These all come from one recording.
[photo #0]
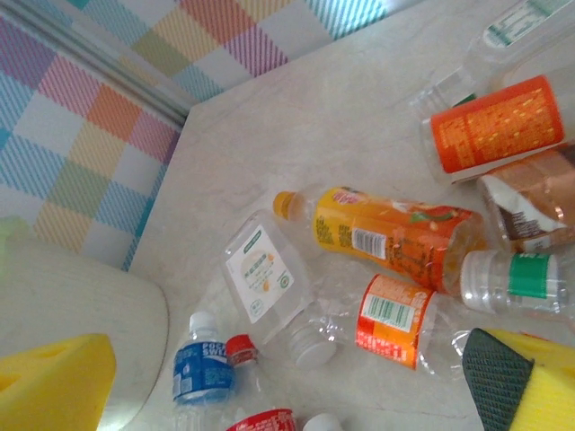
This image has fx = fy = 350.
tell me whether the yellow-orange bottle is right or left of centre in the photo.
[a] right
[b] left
[a] right
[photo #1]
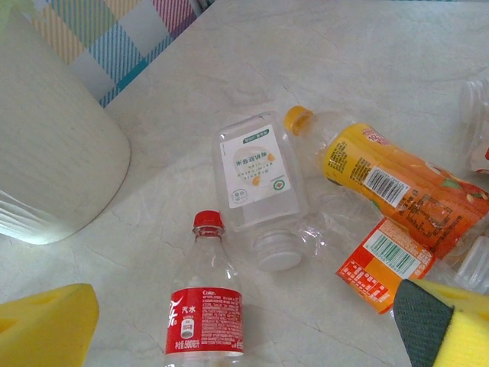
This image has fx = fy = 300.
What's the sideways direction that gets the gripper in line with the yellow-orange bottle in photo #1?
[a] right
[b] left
[a] right
